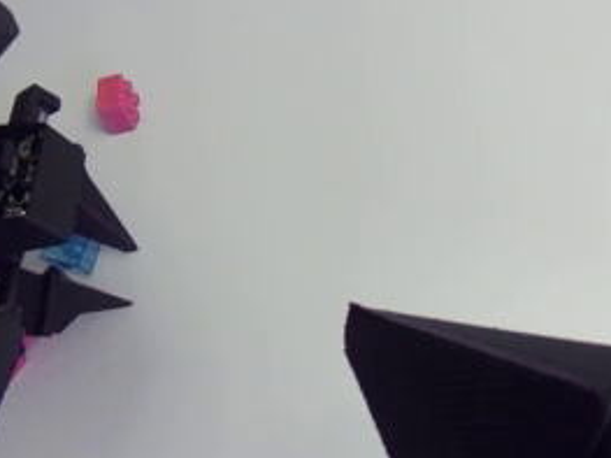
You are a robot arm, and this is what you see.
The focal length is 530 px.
### How much farther away does the spot at pixel (84,75) sit than the lone red brick at (114,103), in centimetres?
5.4

### Camera-to-spot at pixel (103,131) range, in centimetres?
37.3

### Distance of the spot at pixel (321,129) relative to the lone red brick at (114,103), in centimetres?
14.5

### Which is the far one, the spot at pixel (321,129) or the spot at pixel (268,361)?
spot at pixel (321,129)

### Would you say the spot at pixel (370,270) lies more than 51 centimetres from where the camera is? True or false?
false

### Which is at less depth: the spot at pixel (328,303) or the spot at pixel (484,389)?
spot at pixel (484,389)

### Let me check the distance from the spot at pixel (370,270) to the spot at pixel (328,303). I need it in centimetres.
3.2

### Distance, the spot at pixel (484,389) to the spot at pixel (268,361), in centimetres?
24.1

